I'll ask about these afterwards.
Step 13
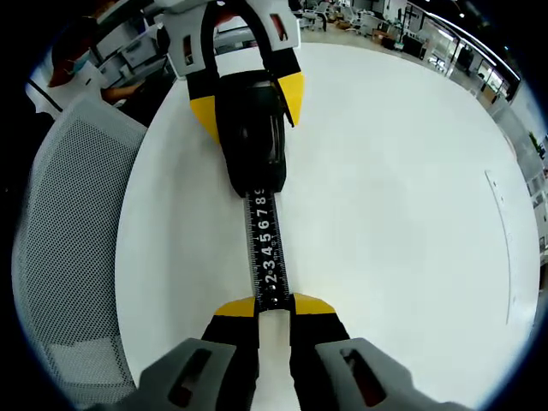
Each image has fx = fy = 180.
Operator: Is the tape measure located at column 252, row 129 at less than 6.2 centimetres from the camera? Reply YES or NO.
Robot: NO
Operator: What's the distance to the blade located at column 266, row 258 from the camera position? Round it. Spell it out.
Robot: Twelve centimetres
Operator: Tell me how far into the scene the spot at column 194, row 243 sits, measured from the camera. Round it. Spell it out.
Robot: Fourteen centimetres
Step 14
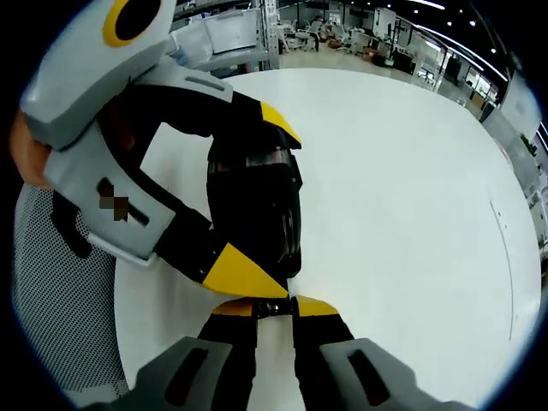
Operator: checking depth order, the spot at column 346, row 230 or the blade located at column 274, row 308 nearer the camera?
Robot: The blade located at column 274, row 308
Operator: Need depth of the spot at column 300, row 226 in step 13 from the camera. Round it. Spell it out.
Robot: Fourteen centimetres
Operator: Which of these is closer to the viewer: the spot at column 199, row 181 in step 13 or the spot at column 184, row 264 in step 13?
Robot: The spot at column 184, row 264 in step 13
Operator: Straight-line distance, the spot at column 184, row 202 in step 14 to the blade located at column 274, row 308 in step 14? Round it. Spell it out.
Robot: Thirteen centimetres
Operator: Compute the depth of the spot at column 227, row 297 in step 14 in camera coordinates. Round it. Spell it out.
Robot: Thirteen centimetres
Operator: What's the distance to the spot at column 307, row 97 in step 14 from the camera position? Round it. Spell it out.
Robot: Twenty-six centimetres
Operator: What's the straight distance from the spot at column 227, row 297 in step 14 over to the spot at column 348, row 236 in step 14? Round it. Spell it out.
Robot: Eleven centimetres
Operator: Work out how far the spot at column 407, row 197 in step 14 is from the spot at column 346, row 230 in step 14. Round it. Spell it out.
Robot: Nine centimetres
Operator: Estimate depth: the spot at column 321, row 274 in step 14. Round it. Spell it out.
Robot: Thirteen centimetres
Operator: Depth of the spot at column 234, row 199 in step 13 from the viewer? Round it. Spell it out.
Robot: Fifteen centimetres
